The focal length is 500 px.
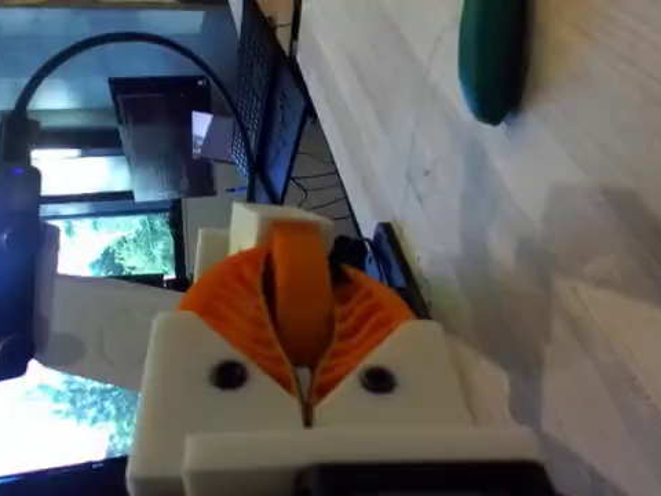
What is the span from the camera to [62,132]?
307.3 centimetres

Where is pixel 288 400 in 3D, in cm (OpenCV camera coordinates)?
(-1.1, 3.8, 12.5)

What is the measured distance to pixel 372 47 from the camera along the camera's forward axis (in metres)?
0.500

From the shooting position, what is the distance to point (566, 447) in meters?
0.282

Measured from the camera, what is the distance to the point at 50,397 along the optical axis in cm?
277.9

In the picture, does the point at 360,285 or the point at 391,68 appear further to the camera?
the point at 391,68

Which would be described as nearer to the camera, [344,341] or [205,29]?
[344,341]

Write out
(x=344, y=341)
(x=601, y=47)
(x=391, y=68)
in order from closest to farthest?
(x=344, y=341) < (x=601, y=47) < (x=391, y=68)

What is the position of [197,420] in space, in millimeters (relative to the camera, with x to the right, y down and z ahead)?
(-31, 41, 118)

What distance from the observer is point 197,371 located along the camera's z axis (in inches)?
5.10

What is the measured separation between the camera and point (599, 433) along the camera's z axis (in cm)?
25.8

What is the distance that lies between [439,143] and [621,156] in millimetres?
168

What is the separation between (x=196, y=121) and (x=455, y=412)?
6.025 ft

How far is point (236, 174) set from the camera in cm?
216.5

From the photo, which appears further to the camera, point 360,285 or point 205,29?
point 205,29

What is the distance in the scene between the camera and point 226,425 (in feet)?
0.386

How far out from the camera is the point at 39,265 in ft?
0.909

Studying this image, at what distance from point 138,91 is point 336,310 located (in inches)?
74.40

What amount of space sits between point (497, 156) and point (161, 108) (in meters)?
1.793

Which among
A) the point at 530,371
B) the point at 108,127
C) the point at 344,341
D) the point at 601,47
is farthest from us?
the point at 108,127

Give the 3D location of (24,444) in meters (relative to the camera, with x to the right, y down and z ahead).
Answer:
(-1.649, 1.059, 2.615)

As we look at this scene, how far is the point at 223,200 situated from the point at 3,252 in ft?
6.583

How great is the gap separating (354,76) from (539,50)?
1.006 ft
